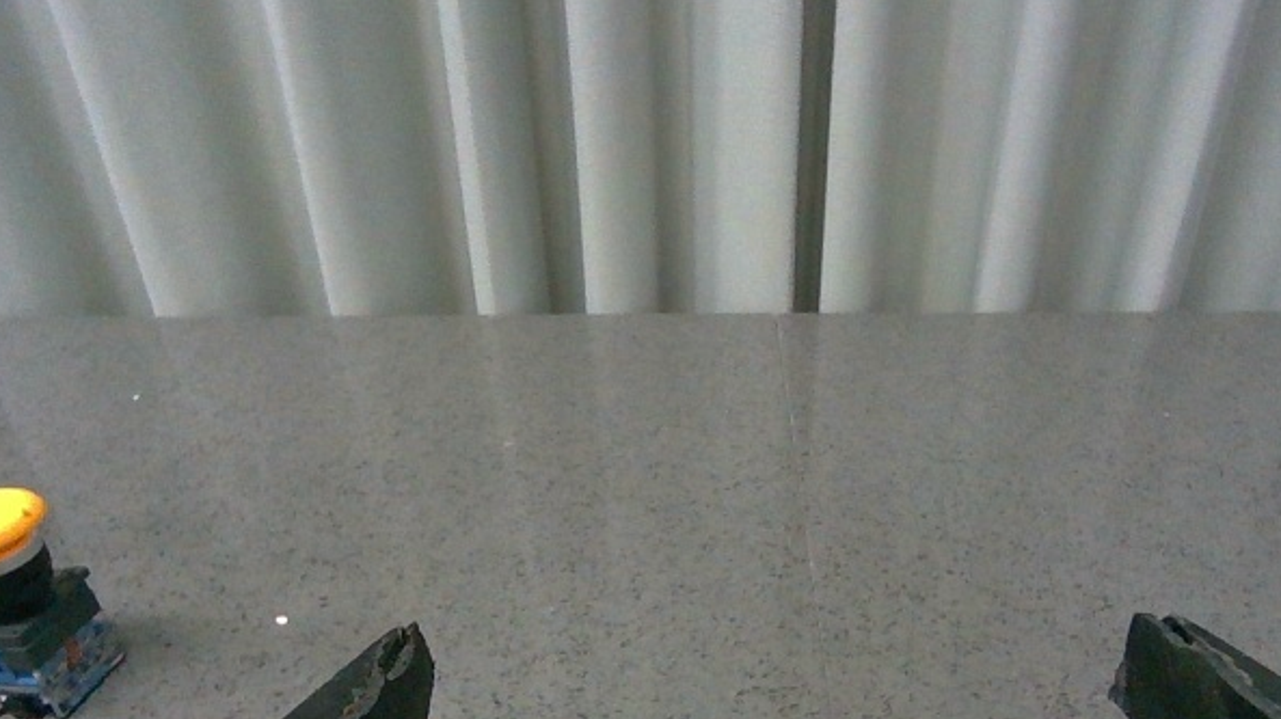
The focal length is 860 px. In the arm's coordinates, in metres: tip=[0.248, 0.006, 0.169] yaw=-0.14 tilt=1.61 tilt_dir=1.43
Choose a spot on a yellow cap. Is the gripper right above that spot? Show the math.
Yellow cap: pixel (16, 508)
Spot straight below the gripper: below the picture
Offset right in the picture ~ -0.238 m
Offset up in the picture ~ 0.167 m
Picture right, in the arm's axes = (cos(yaw), sin(yaw)) = (cos(-0.14), sin(-0.14)) = (0.990, -0.140)
Picture up, in the arm's axes = (-sin(yaw), cos(yaw)) = (0.140, 0.990)
Move = offset right * picture right + offset up * picture up = -0.238 * (0.990, -0.140) + 0.167 * (0.140, 0.990) = (-0.212, 0.199) m
Goal = tip + move = (0.248, 0.006) + (-0.212, 0.199) = (0.036, 0.205) m
Length of the move = sqrt((-0.212)**2 + 0.199**2) = 0.291 m
Lined up (within 0.02 m)? 0.291 >= 0.02, so no
